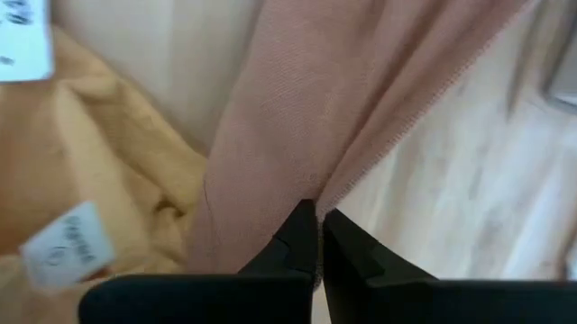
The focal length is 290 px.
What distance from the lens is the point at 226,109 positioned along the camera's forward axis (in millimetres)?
136

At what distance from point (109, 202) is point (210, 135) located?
5.5 cm

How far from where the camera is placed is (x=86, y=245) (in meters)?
0.11

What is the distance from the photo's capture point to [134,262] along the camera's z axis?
0.383 ft

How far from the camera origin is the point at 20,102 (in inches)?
4.40

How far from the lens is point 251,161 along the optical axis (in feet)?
0.42

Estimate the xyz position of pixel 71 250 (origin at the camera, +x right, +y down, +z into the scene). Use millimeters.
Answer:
(-81, 32, 108)

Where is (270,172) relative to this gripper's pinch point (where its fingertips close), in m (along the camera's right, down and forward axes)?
(-0.018, -0.015, 0.016)

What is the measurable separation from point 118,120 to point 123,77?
0.062ft

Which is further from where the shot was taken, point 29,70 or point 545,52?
point 545,52

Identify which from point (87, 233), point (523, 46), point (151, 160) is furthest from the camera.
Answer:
point (523, 46)

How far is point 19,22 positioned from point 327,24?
11.9 centimetres

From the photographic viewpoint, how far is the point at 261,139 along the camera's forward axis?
12.8 cm

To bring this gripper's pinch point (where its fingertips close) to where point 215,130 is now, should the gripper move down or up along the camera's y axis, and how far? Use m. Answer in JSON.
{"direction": "up", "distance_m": 0.036}

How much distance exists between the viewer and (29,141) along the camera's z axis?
0.12m

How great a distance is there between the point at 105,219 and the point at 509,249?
28.4 cm

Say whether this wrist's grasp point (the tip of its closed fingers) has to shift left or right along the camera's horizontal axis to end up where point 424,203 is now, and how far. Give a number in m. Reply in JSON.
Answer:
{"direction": "right", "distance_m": 0.081}

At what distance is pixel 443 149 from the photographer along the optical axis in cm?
18.7

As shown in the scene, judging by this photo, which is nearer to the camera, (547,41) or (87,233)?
(87,233)

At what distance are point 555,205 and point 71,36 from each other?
1.096 feet

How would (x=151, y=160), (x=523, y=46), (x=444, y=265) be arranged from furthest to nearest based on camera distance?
(x=444, y=265)
(x=523, y=46)
(x=151, y=160)

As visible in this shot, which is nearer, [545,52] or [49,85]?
[49,85]

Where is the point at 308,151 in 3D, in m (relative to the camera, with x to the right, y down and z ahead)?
(0.008, -0.005, 0.121)

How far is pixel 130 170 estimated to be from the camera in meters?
0.13

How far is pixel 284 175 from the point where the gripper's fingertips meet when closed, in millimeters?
23

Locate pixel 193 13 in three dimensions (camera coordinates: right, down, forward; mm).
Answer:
(-42, -66, 127)
